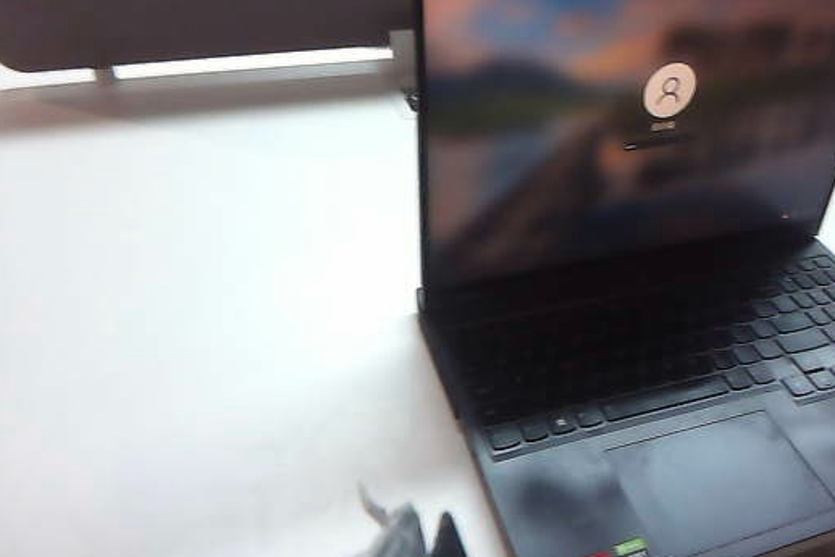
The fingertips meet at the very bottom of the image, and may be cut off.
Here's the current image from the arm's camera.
### Determine whether the touchpad is positioned to the right of the gripper in the frame. Return a boolean.
True

### Determine whether the laptop @ [687, 396] is positioned to the right of the gripper in the frame. Return a boolean.
True

### Is the touchpad still farther away than 48cm along the line the tool tip is pointing? Return a boolean.
False

### remaining gripper advance to the laptop @ [687, 396]?
Approx. 32.2cm.

